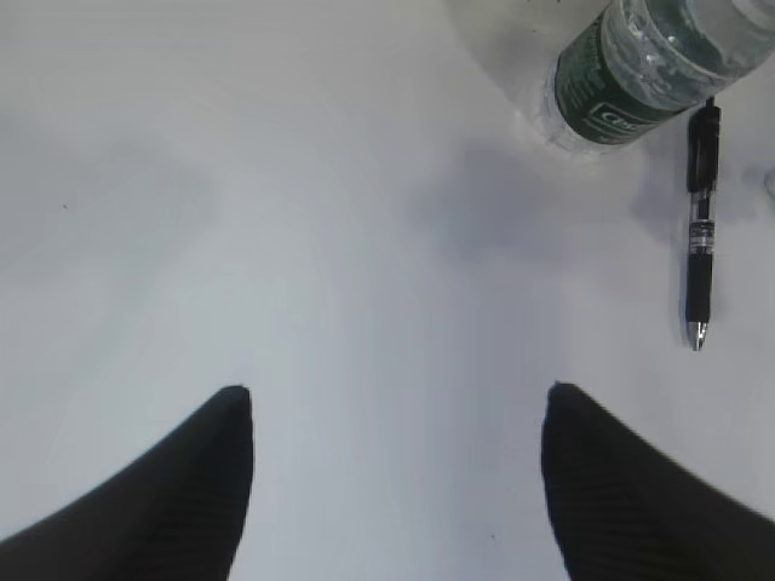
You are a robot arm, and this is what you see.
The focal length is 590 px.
- If you push the pen at 706,121 sideways from its left side, as seen from the camera, does it move away from the gripper or toward the gripper?
A: away from the gripper B: toward the gripper
- A
- After spinning the image half a turn, is the pen at 706,121 on the left-hand side?
A: yes B: no
- A
